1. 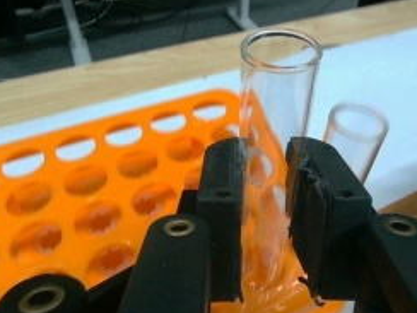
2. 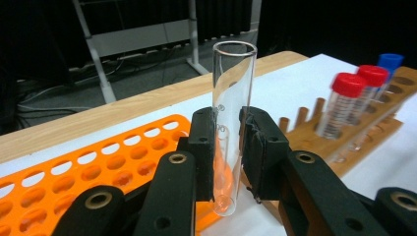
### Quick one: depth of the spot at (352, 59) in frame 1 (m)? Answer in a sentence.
The camera sees the spot at (352, 59) in frame 1 at a depth of 0.324m.

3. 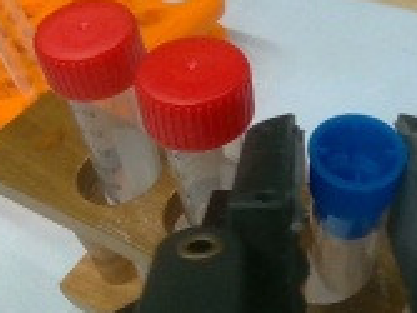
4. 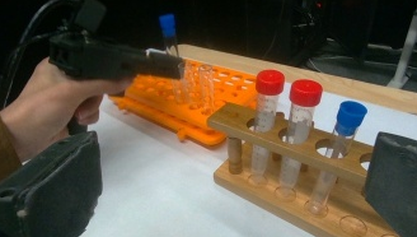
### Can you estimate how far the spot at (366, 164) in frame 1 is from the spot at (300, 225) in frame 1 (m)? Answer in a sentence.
The estimated distance from the spot at (366, 164) in frame 1 to the spot at (300, 225) in frame 1 is 0.028m.

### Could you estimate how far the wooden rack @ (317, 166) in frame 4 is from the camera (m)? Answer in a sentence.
The wooden rack @ (317, 166) in frame 4 is at a depth of 0.198m.

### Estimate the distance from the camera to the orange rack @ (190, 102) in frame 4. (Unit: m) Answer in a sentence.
From the look of it, the orange rack @ (190, 102) in frame 4 is 0.342m from the camera.

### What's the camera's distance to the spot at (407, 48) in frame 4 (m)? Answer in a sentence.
Relative to the camera, the spot at (407, 48) in frame 4 sits at a depth of 1.428m.

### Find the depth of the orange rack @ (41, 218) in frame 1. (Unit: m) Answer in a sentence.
Along the camera's viewing axis, the orange rack @ (41, 218) in frame 1 is 0.146m out.

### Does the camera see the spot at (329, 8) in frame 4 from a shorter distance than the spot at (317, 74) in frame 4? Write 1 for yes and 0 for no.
0

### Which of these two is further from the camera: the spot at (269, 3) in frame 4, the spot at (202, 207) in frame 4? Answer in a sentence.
Of the spot at (269, 3) in frame 4 and the spot at (202, 207) in frame 4, the camera is farther from the spot at (269, 3) in frame 4.

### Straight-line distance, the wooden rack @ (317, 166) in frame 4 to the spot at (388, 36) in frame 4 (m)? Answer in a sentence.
Measured in 3D, the distance from the wooden rack @ (317, 166) in frame 4 to the spot at (388, 36) in frame 4 is 2.192m.

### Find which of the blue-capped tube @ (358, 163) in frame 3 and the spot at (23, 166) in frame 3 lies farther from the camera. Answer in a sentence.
Seen from the camera, of the blue-capped tube @ (358, 163) in frame 3 and the spot at (23, 166) in frame 3 the further one is the spot at (23, 166) in frame 3.

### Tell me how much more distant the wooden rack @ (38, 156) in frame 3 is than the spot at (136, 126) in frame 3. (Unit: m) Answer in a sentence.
How much farther the wooden rack @ (38, 156) in frame 3 is than the spot at (136, 126) in frame 3 from the camera: 0.033m.

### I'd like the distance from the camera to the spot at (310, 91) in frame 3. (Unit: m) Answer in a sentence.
The range from the camera to the spot at (310, 91) in frame 3 is 0.282m.

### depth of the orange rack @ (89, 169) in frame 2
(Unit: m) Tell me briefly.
The orange rack @ (89, 169) in frame 2 sits 0.198m from the camera.

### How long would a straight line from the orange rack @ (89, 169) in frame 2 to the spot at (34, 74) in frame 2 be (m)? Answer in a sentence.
The real-world distance between the orange rack @ (89, 169) in frame 2 and the spot at (34, 74) in frame 2 is approximately 1.732m.

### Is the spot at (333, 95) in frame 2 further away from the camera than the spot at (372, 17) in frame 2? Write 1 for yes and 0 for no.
0

